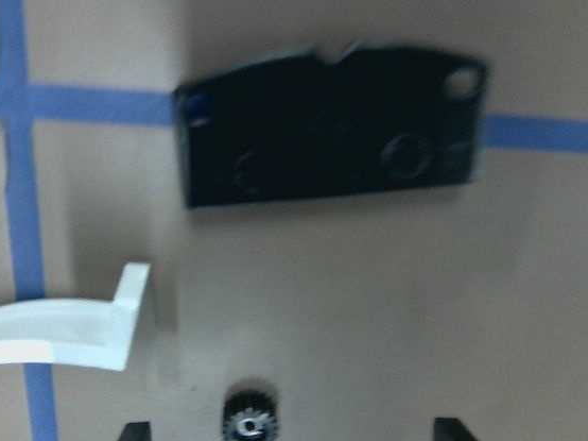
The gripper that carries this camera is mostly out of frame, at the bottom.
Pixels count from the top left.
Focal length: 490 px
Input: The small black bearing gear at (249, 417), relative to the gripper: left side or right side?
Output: left
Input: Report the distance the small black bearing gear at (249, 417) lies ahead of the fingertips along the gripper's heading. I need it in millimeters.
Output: 21
